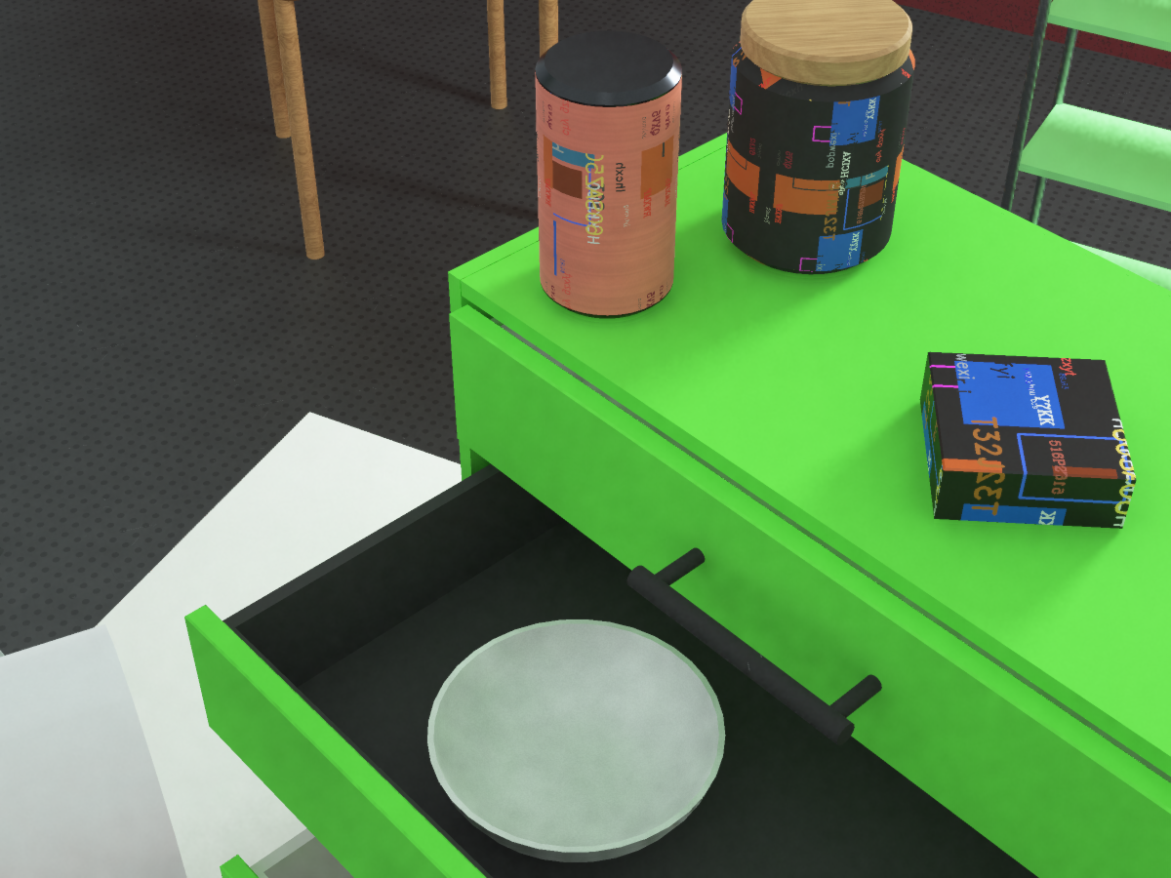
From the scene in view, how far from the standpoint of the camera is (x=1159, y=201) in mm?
1980

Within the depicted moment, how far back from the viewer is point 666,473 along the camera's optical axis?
0.748 meters

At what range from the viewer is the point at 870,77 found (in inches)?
30.14

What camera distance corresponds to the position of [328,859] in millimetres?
976

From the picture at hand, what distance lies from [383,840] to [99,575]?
143.8 cm

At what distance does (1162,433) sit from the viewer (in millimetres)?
742

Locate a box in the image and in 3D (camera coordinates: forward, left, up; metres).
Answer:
(1025, 441), at (0.694, -0.182, -0.001)

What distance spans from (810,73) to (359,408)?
162.0cm

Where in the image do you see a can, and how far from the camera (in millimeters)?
(607, 172), 749 millimeters

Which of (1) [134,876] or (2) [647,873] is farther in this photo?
(2) [647,873]

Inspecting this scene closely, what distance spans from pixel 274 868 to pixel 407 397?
143.1cm

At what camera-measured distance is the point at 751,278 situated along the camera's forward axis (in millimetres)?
832

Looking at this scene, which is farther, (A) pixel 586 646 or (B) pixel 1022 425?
(A) pixel 586 646

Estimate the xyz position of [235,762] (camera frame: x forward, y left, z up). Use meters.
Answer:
(1.094, 0.229, -0.212)

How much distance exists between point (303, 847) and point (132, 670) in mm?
263

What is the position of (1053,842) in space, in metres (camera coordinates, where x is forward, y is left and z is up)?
(0.658, -0.184, -0.159)

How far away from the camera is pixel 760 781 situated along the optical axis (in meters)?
0.830

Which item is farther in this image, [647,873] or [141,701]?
[141,701]

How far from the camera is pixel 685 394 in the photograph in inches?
30.03
